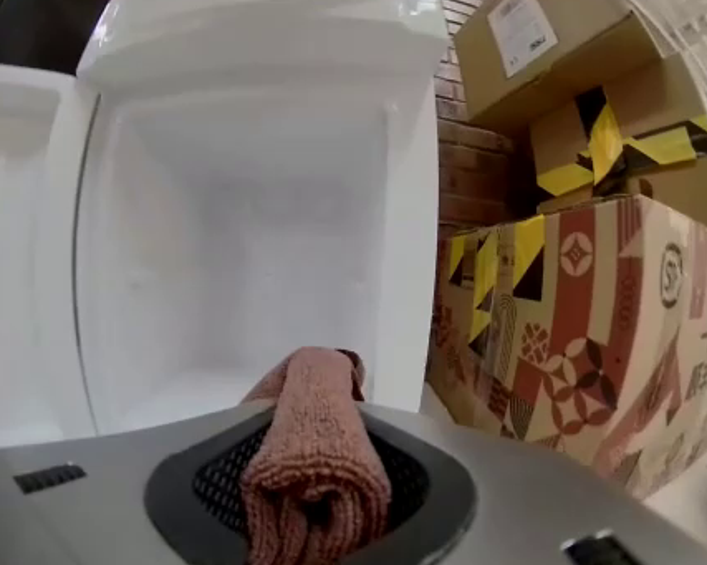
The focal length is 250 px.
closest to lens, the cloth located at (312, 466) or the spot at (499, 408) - The cloth located at (312, 466)
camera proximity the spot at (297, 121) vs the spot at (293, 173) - The spot at (297, 121)
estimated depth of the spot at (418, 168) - 16.3 centimeters
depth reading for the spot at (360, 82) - 15.5 centimeters
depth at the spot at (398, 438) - 7.1 centimeters
